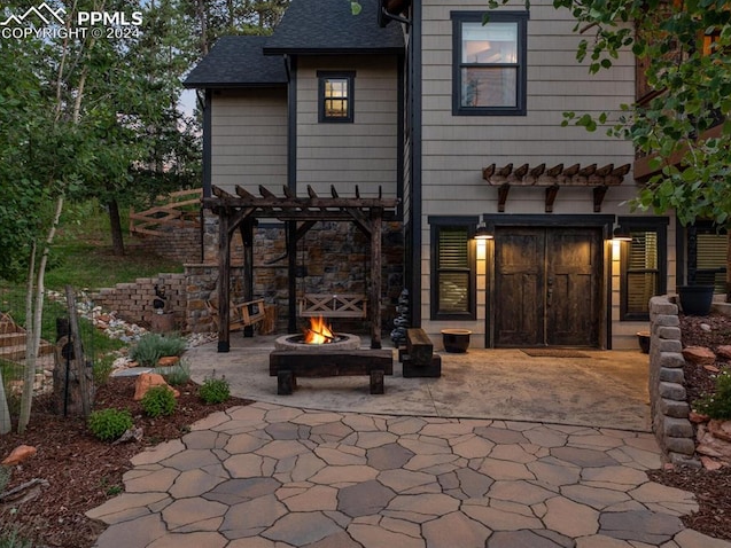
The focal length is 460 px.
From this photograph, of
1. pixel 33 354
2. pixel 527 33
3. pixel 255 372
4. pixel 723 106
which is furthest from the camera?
pixel 527 33

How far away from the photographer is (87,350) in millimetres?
7238

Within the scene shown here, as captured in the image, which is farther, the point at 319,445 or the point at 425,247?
the point at 425,247

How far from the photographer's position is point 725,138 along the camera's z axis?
240 cm

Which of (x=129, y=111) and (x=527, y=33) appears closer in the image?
(x=129, y=111)

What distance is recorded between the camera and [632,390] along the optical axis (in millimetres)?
5431

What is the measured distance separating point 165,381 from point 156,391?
876 millimetres

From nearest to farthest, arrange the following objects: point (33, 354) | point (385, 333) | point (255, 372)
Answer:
point (33, 354), point (255, 372), point (385, 333)

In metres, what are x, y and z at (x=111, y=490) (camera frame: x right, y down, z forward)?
(-1.70, 1.45, 3.11)

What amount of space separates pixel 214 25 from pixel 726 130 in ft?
77.8

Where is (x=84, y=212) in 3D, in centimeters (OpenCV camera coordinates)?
(-254, -56, 419)

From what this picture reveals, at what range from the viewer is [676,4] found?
148 inches

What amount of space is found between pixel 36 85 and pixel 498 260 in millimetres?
6539

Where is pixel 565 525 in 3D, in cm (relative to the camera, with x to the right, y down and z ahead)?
(118, 148, 272)

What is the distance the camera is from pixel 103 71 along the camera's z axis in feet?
14.0

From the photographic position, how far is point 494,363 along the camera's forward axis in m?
6.75

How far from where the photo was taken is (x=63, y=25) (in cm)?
418

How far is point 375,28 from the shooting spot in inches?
399

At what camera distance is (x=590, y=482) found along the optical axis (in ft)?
10.8

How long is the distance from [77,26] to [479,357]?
21.0 ft

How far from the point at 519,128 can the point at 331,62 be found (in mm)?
4372

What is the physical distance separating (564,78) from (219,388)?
7081 millimetres

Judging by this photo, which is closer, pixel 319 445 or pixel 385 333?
pixel 319 445
